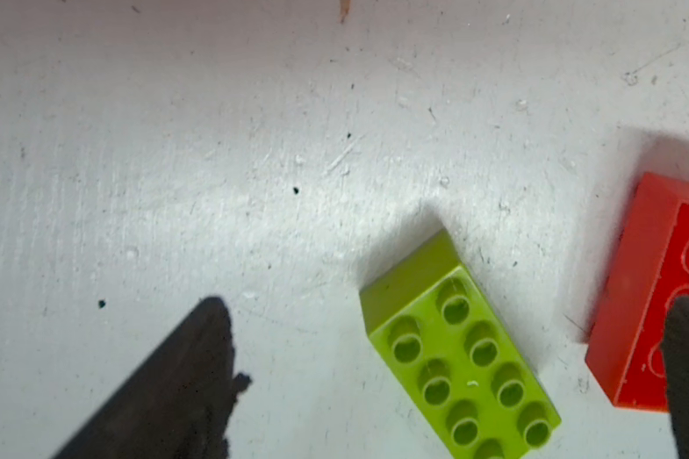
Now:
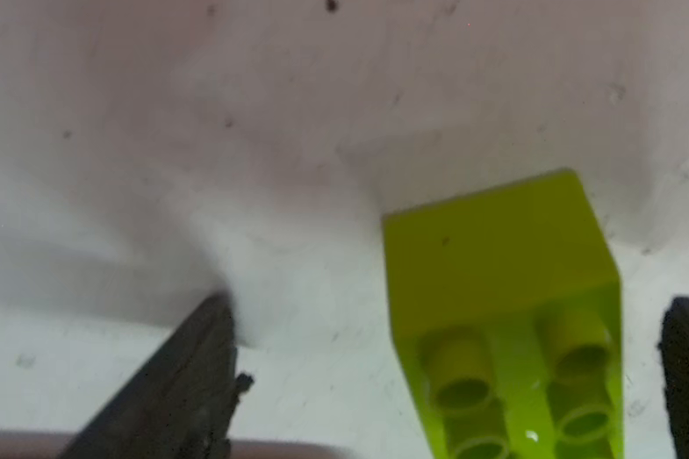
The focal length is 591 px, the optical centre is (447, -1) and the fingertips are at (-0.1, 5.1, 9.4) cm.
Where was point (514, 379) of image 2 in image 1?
[438, 338]
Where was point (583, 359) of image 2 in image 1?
[460, 307]
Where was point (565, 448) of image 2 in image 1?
[489, 378]
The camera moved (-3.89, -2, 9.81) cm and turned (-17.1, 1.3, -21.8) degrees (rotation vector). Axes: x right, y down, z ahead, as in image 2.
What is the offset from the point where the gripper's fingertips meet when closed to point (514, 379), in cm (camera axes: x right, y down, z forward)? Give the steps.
Same point in image 1: (438, 338)
Lens distortion: small
With the camera's turn undone = (438, 338) rotated by (17.1, -1.3, 21.8) degrees = (345, 111)
Shift in y = 111 - 379 = -268 px
Pixels from centre = 111 - (-1) = 112 px
Depth = (focal length * move down - pixels from centre * move ahead) / shift = (591 * (-2) - 112 * 9.81) / (-268) = (-1182 - 1098.72) / (-268) = -2280.72 / (-268) = 8.5 cm
Right of the camera ~ 1.0 cm
Down from the camera ~ 5.1 cm
From the fingertips = (right, down, depth) - fingertips = (1.0, 5.1, 8.5) - (-0.1, 5.1, 9.4) = (1.1, 0.0, -0.9) cm
Between the fingers? yes
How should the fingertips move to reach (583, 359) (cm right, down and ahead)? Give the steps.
Same point in image 1: (460, 307)
Lens distortion: small
With the camera's turn undone = (460, 307) rotated by (17.1, -1.3, 21.8) degrees = (373, 94)
Shift in y = 94 - 359 = -265 px
Pixels from centre = 94 - (-1) = 95 px
Depth = (focal length * move down - pixels from centre * move ahead) / shift = (591 * (-2) - 95 * 9.81) / (-265) = (-1182 - 931.95) / (-265) = -2113.95 / (-265) = 8.0 cm
Right of the camera ~ 1.8 cm
Down from the camera ~ 4.5 cm
From the fingertips = (right, down, depth) - fingertips = (1.8, 4.5, 8.0) - (-0.1, 5.1, 9.4) = (1.9, -0.6, -1.4) cm
Between the fingers? maybe
